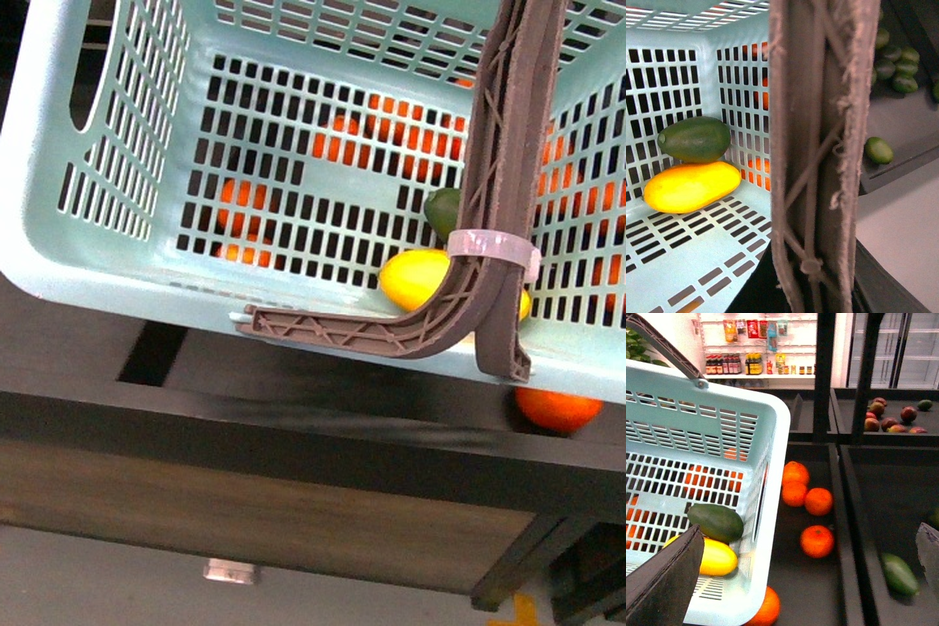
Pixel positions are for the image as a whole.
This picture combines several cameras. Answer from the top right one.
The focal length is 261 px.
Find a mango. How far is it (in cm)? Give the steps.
Pixel: (690, 186)
Edges: (643, 193), (740, 182)
Size in the image = √((740 - 643)² + (193 - 182)²) = 98 px
True size ≈ 11.2 cm
Distance from the camera = focal length · true size / size in the image = 261 · 11.2 / 98 = 29.8 cm
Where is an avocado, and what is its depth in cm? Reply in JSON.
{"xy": [694, 138], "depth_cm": 29.4}
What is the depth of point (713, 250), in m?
0.261
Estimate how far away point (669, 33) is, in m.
0.286
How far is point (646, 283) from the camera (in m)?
0.232
